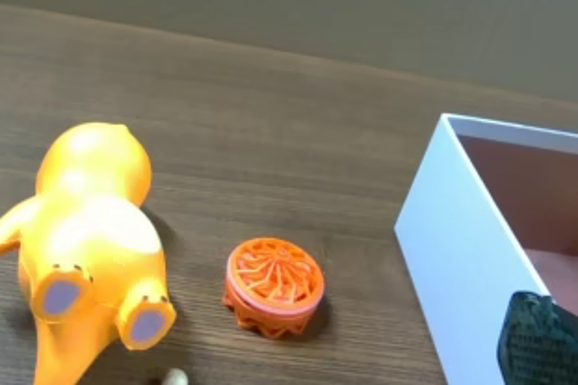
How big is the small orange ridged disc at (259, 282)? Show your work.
Actual span ≈ 4.9 cm
Opposite edges: (228, 271), (319, 304)
Span in the image = √((319 − 228)² + (304 − 271)²) = 97 px
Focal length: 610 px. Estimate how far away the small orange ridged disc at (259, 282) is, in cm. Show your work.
Distance from the camera = focal length × actual span / span in the image = 610 × 4.9 / 97 = 30.8 cm
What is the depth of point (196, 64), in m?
0.574
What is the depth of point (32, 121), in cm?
44.3
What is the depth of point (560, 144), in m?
0.362
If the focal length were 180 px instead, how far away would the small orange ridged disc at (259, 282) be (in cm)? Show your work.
Distance from the camera = focal length × actual span / span in the image = 180 × 4.9 / 97 = 9.1 cm
